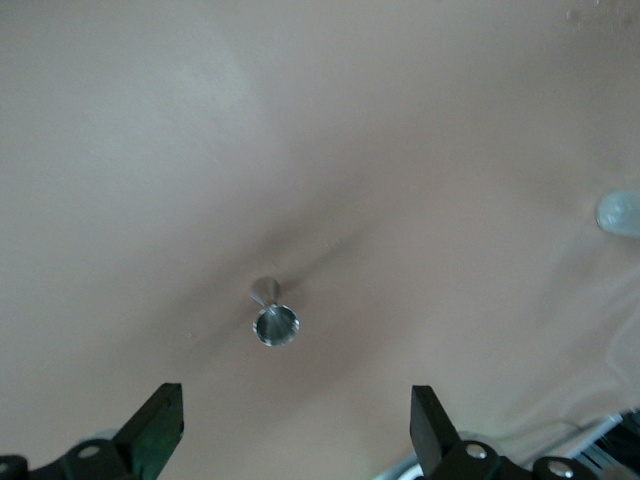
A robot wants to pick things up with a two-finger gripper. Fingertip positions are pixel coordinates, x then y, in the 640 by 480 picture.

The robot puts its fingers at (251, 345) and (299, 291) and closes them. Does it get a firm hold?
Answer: Yes

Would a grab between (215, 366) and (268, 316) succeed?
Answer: No

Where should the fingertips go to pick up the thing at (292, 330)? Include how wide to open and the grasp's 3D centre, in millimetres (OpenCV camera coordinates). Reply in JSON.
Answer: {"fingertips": [[246, 327], [300, 306]], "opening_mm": 68, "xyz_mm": [-59, 86, 456]}

